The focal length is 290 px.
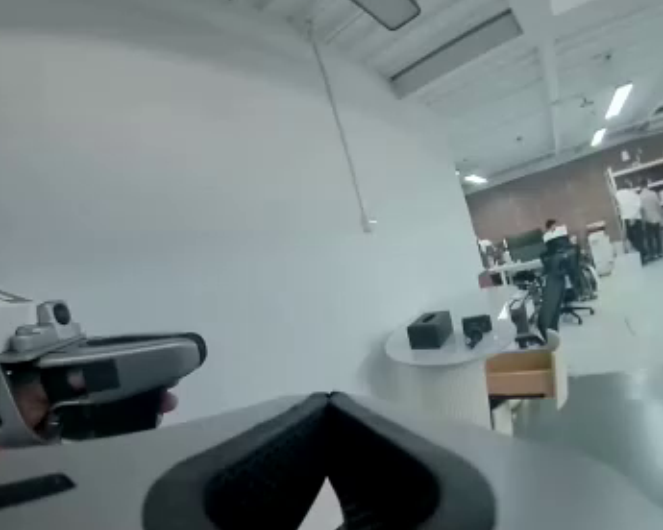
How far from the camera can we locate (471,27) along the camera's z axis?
1.656 meters

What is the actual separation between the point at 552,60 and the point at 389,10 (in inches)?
76.72

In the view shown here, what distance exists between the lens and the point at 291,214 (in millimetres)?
1147

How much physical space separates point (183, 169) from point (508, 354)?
4.734 feet

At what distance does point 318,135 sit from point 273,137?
0.976ft

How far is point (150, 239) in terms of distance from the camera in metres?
0.749

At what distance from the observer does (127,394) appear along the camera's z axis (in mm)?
159

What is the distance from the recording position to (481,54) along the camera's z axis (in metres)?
1.707

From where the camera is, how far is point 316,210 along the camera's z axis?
1.257 m

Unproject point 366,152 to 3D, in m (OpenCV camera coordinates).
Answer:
(0.208, -0.671, 1.660)

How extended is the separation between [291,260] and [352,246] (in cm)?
38.6

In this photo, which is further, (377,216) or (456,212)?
(456,212)

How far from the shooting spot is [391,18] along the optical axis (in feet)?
3.659

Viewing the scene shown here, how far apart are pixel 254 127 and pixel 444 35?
173.4 cm

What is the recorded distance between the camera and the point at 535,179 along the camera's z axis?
549.8 cm

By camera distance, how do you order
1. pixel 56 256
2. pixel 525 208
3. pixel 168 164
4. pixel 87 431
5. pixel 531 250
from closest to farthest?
pixel 87 431
pixel 56 256
pixel 168 164
pixel 531 250
pixel 525 208

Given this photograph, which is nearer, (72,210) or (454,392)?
(72,210)

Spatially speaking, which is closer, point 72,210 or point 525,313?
point 72,210

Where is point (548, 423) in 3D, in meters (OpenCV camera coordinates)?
(1.205, 0.889, 1.292)

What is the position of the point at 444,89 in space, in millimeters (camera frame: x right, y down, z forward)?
(1146, -1764, 2549)

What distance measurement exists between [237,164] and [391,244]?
97.1 centimetres

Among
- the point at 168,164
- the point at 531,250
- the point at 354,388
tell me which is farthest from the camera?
the point at 531,250

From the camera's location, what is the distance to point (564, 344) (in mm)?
2610
